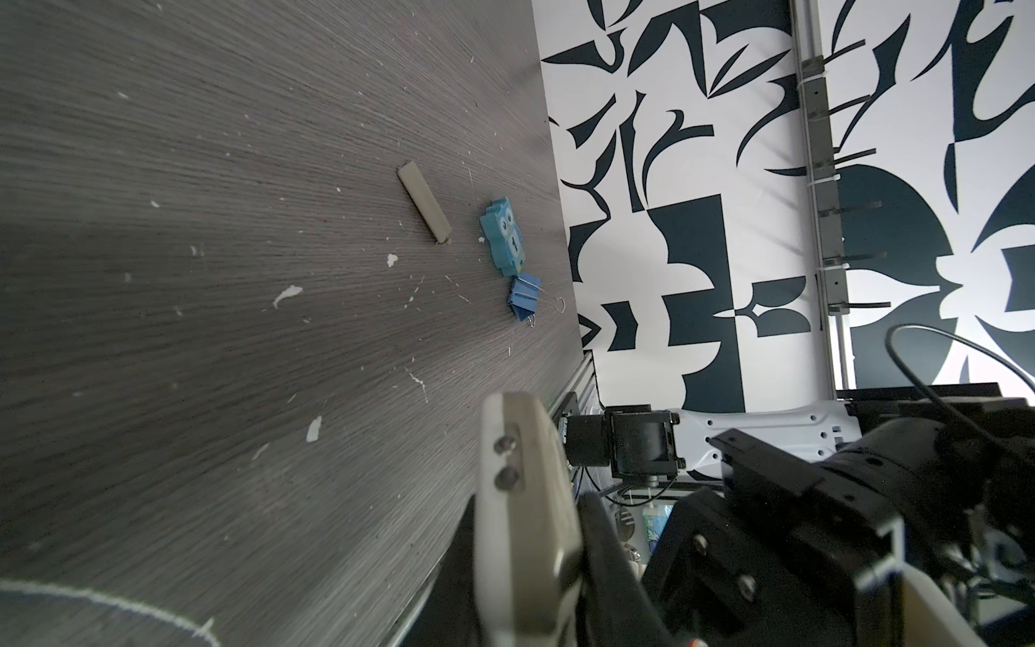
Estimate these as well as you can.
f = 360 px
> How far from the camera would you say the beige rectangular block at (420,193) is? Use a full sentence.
The z-distance from the camera to the beige rectangular block at (420,193) is 26.7 cm.
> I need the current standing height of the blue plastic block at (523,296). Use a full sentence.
In this pose, the height of the blue plastic block at (523,296) is 2.2 cm.
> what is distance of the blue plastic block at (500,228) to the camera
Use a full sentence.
The camera sees the blue plastic block at (500,228) at a depth of 36.5 cm.
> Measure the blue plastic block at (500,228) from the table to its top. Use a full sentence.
The blue plastic block at (500,228) stands 2.0 cm high.
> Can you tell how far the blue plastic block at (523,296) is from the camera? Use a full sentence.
The camera is separated from the blue plastic block at (523,296) by 41.2 cm.
